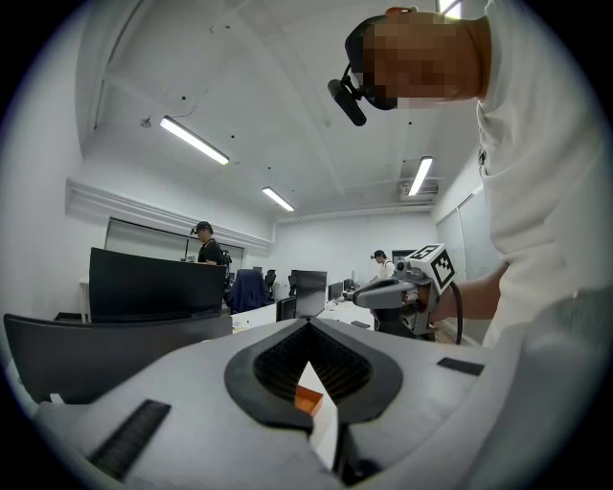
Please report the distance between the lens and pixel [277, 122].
1.975 m

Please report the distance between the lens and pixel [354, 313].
1.492 m

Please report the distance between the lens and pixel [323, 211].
4.470 m

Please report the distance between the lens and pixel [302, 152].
2.679 m

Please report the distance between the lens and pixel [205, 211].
3.022 m

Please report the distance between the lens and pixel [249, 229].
4.180 m

